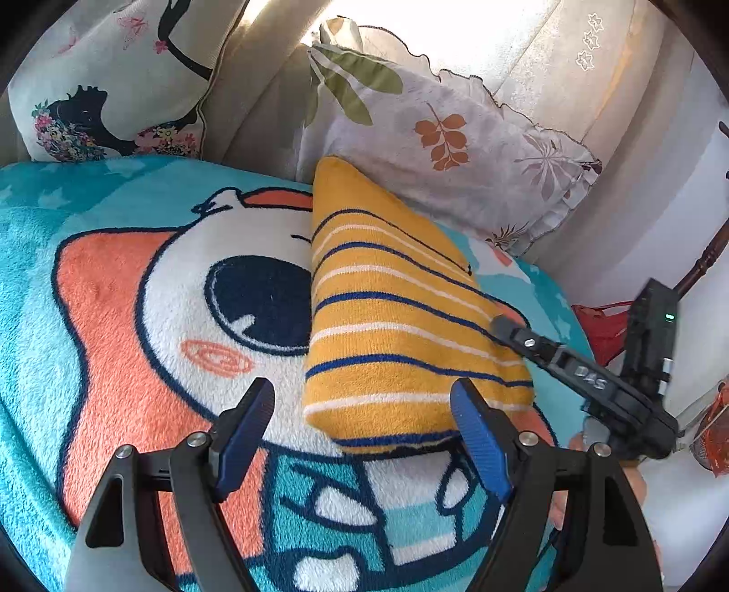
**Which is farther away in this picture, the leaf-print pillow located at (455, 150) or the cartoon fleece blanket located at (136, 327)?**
the leaf-print pillow

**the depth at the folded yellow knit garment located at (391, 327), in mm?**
about 151 millimeters

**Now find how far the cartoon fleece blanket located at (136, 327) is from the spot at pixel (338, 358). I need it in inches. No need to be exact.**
about 6 inches

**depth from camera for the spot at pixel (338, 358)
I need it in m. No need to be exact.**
about 0.14 meters

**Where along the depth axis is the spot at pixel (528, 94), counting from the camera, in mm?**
about 280 millimeters

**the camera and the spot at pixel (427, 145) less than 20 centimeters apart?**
no

